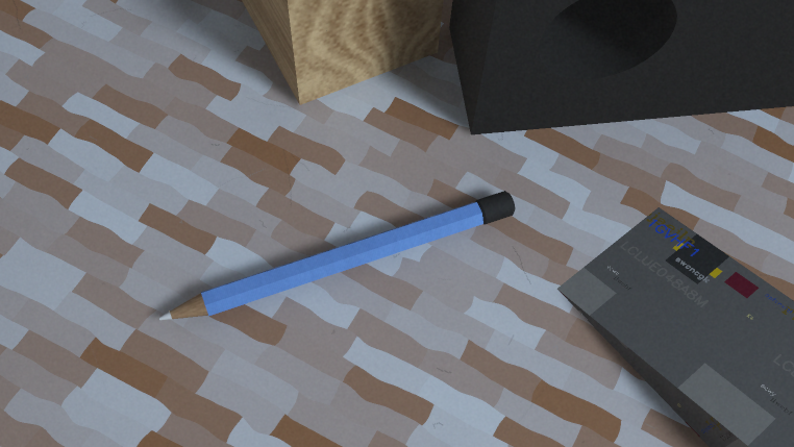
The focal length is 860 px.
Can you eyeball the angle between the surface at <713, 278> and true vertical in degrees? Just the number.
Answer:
75
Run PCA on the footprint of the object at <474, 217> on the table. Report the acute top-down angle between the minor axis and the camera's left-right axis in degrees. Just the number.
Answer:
66
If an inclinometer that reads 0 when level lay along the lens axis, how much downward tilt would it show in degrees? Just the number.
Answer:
62
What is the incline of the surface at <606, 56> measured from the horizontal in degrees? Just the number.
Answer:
19
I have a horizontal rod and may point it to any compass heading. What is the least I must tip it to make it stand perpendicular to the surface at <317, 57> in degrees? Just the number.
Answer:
0
